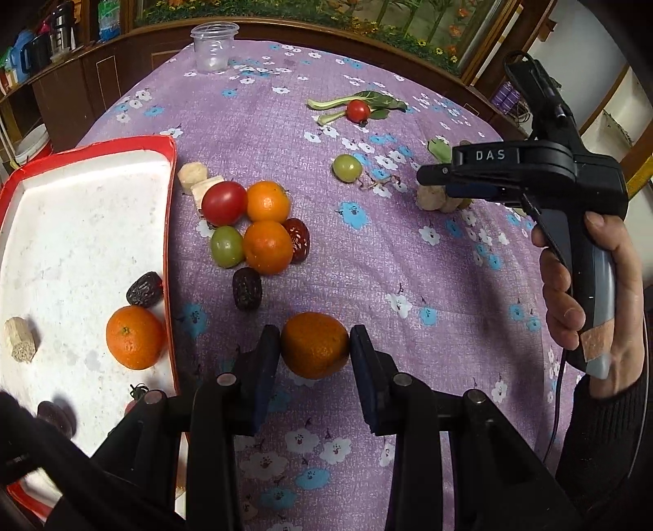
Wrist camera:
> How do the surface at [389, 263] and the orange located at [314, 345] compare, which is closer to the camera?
The orange located at [314, 345] is closer.
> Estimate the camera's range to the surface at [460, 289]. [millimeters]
About 213mm from the camera.
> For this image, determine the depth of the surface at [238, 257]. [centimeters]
Somewhere near 15.9cm.
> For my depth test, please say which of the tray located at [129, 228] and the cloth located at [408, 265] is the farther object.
Looks like the cloth.
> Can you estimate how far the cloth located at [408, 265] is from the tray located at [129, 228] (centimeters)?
The distance is about 23.2cm.
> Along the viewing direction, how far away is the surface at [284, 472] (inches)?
4.6in from the camera.
